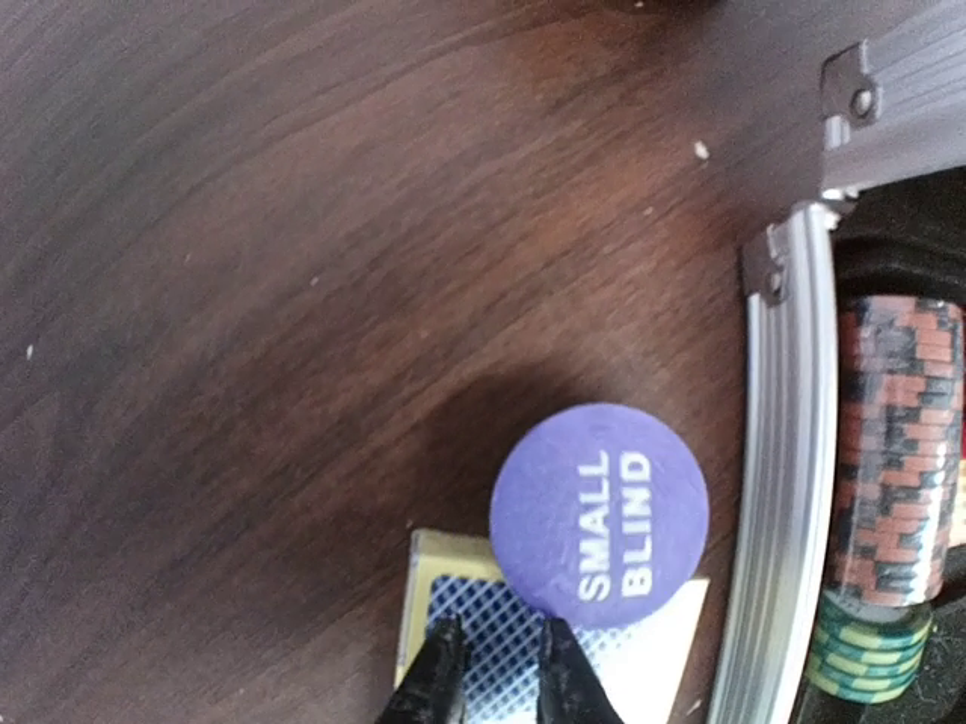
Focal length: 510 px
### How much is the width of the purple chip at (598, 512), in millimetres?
42 millimetres

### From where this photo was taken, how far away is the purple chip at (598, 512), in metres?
0.088 metres

